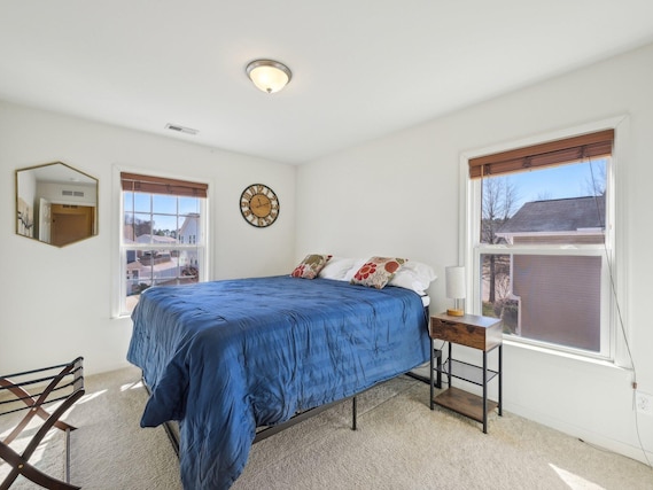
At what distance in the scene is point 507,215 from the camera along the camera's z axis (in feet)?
8.36

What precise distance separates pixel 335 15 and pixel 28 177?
288 centimetres

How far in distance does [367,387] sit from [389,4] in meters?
2.23

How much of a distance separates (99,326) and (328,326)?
248 centimetres

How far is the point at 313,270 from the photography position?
3.53m

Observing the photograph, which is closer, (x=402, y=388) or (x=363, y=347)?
(x=363, y=347)

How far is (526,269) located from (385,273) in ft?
3.54

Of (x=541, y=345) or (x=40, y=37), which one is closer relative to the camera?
(x=40, y=37)

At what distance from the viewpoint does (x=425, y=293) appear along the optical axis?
2.82 metres

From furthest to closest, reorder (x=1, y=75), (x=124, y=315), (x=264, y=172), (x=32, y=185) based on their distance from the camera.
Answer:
(x=264, y=172)
(x=124, y=315)
(x=32, y=185)
(x=1, y=75)

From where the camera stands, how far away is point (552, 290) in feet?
7.56

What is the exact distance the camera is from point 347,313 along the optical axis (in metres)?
2.06

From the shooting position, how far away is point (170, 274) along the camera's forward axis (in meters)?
3.54

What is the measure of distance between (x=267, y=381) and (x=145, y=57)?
211 centimetres

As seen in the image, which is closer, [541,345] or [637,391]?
[637,391]

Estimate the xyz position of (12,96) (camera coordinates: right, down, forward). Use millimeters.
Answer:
(-2538, -1193, 2464)

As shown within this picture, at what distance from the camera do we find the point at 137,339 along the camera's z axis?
250cm

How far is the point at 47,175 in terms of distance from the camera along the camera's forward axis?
2742 millimetres

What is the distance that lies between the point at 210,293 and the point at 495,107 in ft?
9.02

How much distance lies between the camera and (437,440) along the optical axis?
202 cm

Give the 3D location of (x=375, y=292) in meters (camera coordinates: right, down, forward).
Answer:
(0.40, 0.39, 2.57)

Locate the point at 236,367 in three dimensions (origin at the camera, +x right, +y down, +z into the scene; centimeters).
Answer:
(-44, 60, 152)

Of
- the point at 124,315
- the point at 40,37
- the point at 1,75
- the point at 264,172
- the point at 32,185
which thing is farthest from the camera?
the point at 264,172
